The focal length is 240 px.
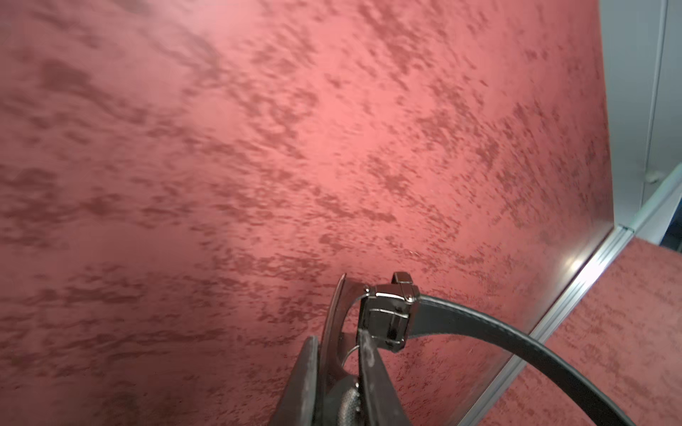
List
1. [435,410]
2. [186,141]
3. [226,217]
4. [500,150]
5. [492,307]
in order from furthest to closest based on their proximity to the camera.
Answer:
[435,410]
[492,307]
[500,150]
[226,217]
[186,141]

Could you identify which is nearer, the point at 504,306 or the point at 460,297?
the point at 460,297

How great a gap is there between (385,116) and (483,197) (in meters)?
0.154

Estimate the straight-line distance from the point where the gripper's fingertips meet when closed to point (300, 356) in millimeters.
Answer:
24

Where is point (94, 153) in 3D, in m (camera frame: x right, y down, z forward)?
(-0.091, -0.020, 0.089)

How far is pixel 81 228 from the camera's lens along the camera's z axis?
0.315 ft

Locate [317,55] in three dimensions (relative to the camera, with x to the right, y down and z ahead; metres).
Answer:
(-0.010, -0.068, 0.111)

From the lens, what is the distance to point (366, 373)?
68mm

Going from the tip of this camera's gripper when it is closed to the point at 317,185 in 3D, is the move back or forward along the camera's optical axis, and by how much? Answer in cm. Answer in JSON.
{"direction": "forward", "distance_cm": 4.4}

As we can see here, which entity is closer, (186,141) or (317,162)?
(186,141)

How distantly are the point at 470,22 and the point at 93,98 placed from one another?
0.625ft

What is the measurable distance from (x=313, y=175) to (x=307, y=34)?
0.062 meters

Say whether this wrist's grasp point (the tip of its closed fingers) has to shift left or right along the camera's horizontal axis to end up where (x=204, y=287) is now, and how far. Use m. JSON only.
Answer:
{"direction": "left", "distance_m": 0.074}

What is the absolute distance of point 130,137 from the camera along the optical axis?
9.2cm

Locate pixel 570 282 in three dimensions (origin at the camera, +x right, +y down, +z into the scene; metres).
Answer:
(0.621, 0.180, 0.636)

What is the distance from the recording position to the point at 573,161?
30.9 centimetres

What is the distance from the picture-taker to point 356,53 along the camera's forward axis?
119 millimetres

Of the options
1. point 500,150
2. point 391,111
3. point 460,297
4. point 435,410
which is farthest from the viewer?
point 435,410

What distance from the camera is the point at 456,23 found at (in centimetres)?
14.0

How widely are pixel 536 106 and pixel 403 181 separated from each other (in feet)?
0.509

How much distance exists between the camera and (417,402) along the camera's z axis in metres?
0.430

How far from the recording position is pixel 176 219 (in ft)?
0.364

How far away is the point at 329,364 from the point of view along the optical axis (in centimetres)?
7.6

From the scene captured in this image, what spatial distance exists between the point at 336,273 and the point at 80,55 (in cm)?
15.8

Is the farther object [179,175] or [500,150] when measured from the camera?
[500,150]

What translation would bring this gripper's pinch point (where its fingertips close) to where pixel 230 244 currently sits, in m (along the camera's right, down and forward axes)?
(-0.058, -0.033, 0.033)
